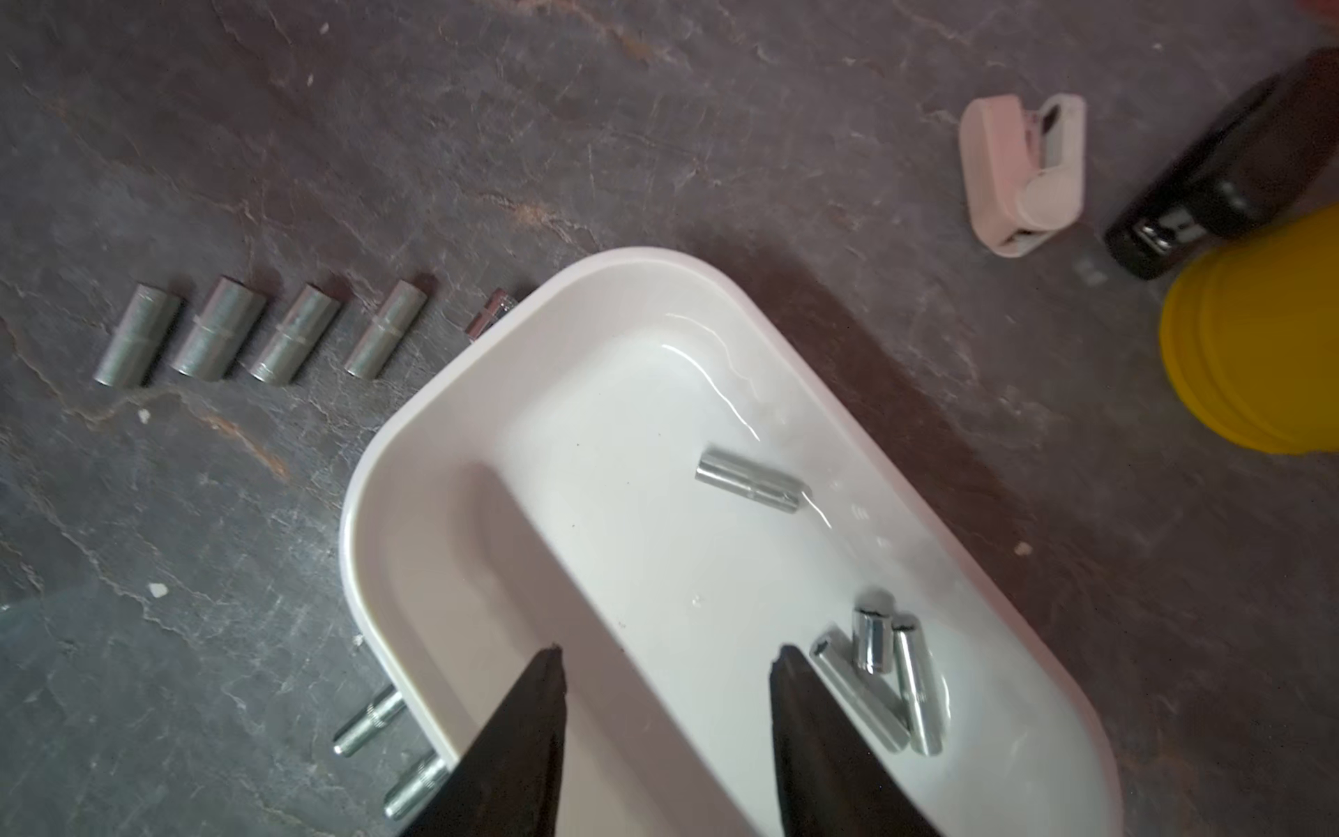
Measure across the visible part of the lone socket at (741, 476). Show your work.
Actual size ≈ 5.1 cm
Opposite edges: (698, 460), (806, 500)
Size in pixels = √((806 − 698)² + (500 − 460)²) = 115 px
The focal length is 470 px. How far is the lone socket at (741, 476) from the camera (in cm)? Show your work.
Depth = focal length × actual size ÷ size in pixels = 470 × 5.1 ÷ 115 = 20.8 cm
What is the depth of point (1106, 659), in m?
0.200
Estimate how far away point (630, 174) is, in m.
0.236
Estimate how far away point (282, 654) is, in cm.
21.7
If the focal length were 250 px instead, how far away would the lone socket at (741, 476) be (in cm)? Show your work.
Depth = focal length × actual size ÷ size in pixels = 250 × 5.1 ÷ 115 = 11.1 cm
